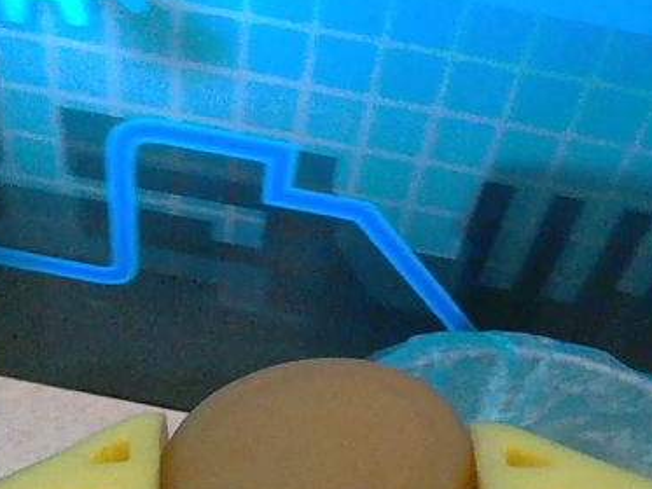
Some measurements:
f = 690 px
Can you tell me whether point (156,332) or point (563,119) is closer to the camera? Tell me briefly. I'd say point (563,119).
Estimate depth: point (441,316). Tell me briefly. That's 49.0 cm.
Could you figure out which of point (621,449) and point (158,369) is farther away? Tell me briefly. Point (158,369) sits farther back.
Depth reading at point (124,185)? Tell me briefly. 44.6 cm or so.
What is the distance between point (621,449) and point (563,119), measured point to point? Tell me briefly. The distance is about 17.4 cm.
